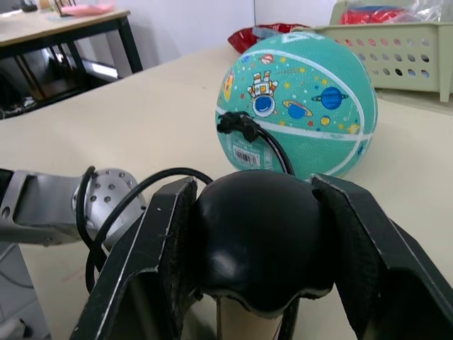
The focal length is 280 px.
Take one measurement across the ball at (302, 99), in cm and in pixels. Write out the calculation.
Actual size ≈ 13.9 cm
Edge pixels: (240, 58), (368, 143)
Size in the image = √((368 - 240)² + (143 - 58)²) = 154 px
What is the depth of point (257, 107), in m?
0.245
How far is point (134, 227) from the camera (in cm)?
6.7
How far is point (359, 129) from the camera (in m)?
0.232
